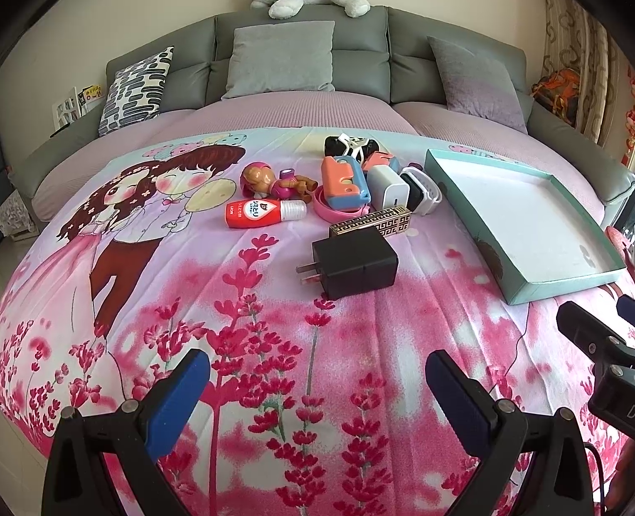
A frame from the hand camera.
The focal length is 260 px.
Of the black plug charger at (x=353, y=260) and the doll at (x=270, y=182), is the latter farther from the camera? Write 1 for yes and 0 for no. 1
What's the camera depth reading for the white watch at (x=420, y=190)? 0.233 metres
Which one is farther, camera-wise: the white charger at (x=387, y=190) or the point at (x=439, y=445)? The white charger at (x=387, y=190)
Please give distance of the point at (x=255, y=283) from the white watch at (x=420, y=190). 0.178 metres
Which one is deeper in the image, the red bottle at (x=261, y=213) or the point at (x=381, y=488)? The red bottle at (x=261, y=213)
